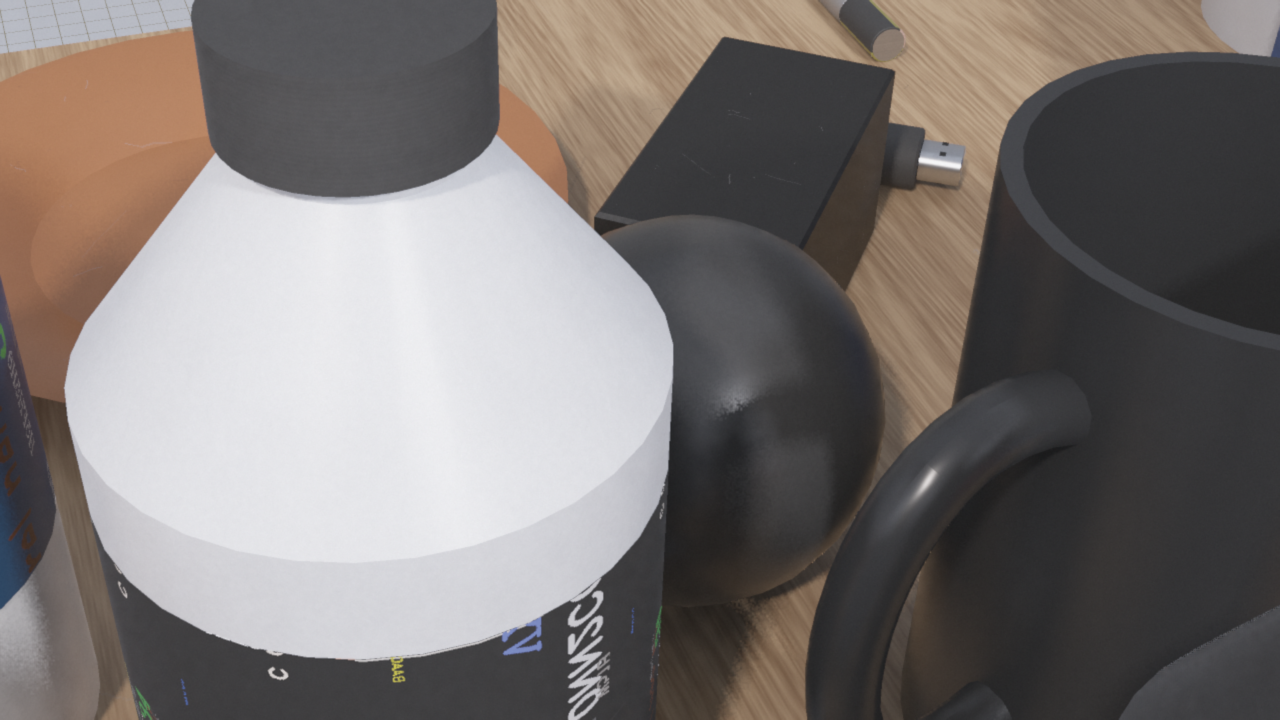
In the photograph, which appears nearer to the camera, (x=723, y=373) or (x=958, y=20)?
(x=723, y=373)

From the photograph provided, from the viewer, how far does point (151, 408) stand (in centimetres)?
17.3

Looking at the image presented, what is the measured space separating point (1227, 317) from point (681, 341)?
0.088 m

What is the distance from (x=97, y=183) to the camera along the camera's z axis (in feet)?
1.293

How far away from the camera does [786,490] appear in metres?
0.262

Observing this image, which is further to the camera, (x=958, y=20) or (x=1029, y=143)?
(x=958, y=20)

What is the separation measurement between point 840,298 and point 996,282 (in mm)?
58

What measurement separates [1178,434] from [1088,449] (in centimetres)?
1.3

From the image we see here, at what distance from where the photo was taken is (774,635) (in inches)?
11.60

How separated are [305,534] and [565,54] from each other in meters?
0.308

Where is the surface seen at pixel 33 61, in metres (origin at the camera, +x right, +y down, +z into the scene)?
(-0.161, -0.079, 0.447)

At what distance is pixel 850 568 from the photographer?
0.203m

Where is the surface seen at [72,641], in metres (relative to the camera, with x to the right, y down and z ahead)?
(-0.089, 0.044, 0.264)

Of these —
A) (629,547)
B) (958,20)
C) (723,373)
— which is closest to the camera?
(629,547)

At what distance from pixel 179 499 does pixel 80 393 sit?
22mm

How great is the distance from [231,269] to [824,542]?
0.441 feet

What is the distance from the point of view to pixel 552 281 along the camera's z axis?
0.586 ft

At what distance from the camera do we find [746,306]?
26.2 cm

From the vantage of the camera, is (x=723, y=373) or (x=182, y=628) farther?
(x=723, y=373)

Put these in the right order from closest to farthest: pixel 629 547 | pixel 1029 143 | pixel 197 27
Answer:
pixel 197 27, pixel 629 547, pixel 1029 143

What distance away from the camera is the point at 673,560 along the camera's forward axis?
266 millimetres

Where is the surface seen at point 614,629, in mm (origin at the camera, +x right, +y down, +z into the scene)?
(-3, 31, 195)

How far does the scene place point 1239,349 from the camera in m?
0.192
